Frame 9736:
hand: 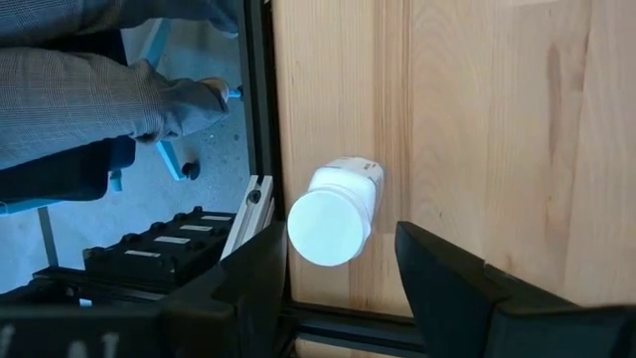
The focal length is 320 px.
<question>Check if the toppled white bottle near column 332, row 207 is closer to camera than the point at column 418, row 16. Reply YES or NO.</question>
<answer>YES</answer>
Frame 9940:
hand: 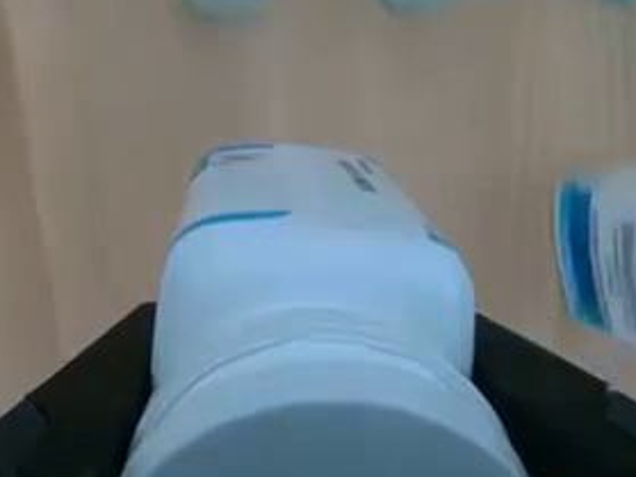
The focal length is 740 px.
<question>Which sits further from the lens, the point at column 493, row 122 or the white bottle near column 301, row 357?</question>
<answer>point at column 493, row 122</answer>
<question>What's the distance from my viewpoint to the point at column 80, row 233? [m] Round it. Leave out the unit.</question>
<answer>0.36</answer>
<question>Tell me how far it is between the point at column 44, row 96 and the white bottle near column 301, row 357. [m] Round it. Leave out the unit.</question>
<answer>0.32</answer>
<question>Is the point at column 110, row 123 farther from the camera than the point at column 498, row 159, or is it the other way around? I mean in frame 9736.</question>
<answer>point at column 110, row 123</answer>
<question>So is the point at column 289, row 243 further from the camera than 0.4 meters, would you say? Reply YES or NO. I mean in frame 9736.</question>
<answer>NO</answer>
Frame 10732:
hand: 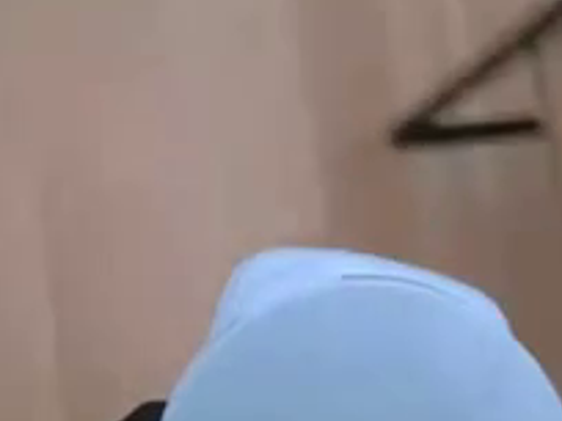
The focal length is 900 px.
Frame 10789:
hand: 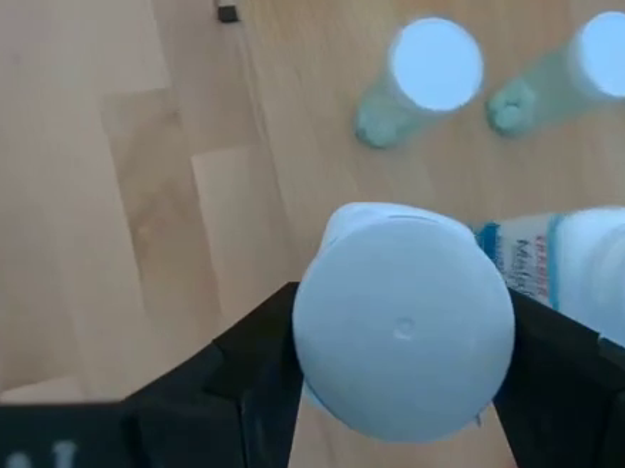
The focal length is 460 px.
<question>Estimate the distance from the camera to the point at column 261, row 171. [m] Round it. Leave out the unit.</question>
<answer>0.32</answer>
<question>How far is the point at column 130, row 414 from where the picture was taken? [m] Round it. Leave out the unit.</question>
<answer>0.04</answer>
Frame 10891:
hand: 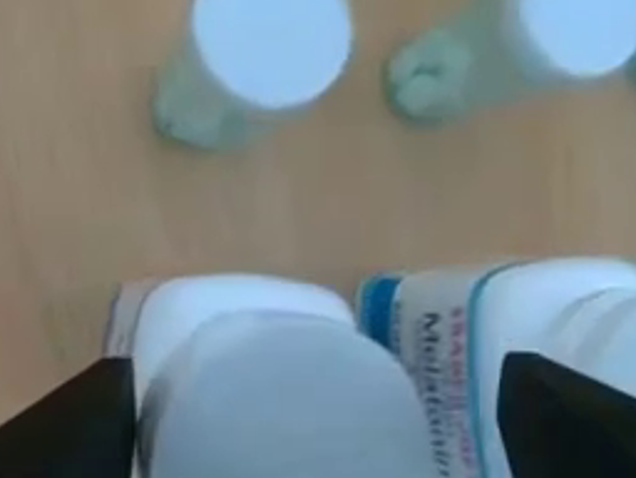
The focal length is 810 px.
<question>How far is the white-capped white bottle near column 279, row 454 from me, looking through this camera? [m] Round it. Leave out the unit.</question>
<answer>0.09</answer>
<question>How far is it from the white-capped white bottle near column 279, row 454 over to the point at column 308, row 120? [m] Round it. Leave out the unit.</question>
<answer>0.12</answer>
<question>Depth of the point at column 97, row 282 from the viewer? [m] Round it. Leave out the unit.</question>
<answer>0.18</answer>
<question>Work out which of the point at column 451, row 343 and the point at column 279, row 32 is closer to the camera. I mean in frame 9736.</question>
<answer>point at column 451, row 343</answer>
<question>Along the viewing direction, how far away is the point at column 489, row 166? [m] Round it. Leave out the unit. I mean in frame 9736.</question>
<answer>0.21</answer>
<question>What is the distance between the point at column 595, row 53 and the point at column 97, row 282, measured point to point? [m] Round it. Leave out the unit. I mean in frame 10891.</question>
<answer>0.11</answer>
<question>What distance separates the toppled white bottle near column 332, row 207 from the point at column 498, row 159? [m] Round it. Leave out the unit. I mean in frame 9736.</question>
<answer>0.12</answer>
